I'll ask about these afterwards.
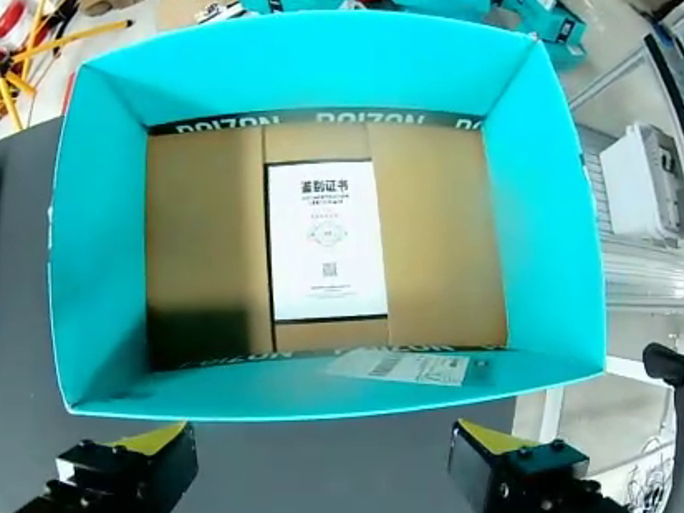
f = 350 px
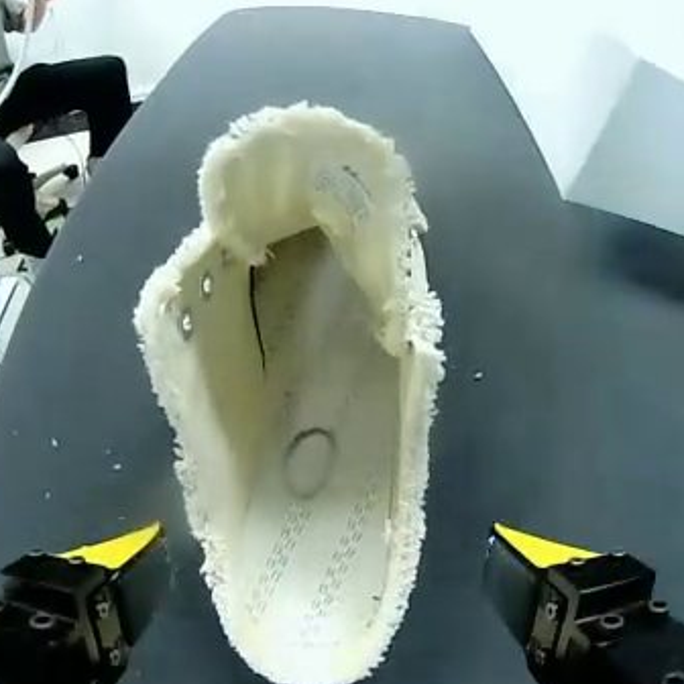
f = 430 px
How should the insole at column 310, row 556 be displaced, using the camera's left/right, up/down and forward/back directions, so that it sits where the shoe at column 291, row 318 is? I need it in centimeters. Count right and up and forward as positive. (-1.1, +10.5, +4.4)
